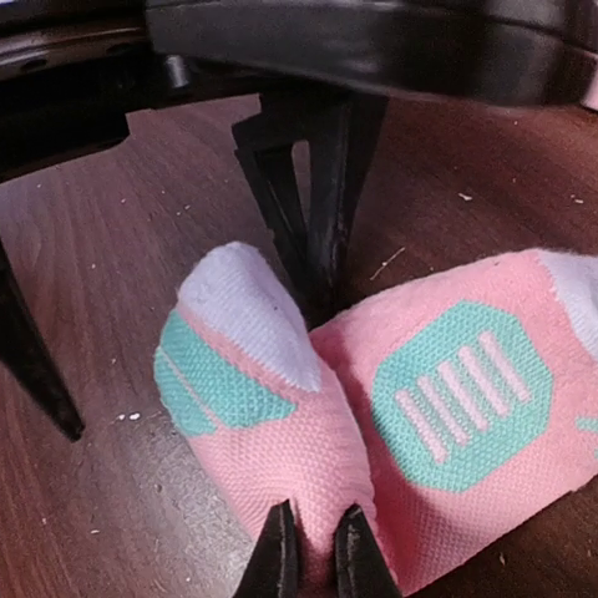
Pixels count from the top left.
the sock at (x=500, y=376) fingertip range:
2.3 inches
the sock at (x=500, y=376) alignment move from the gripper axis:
1.8 inches to the right and 1.1 inches up
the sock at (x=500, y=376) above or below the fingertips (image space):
above
